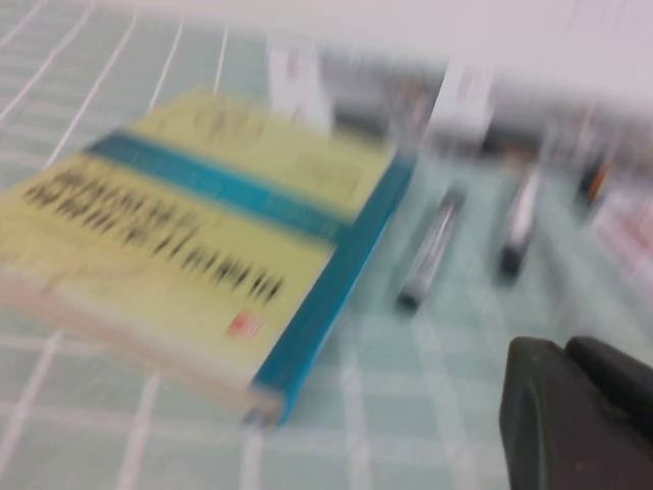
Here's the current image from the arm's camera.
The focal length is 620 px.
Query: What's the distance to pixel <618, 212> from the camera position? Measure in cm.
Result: 54
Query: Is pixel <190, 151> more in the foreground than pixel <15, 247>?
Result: No
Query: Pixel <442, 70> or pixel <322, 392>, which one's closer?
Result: pixel <322, 392>
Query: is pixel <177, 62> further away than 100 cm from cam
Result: No
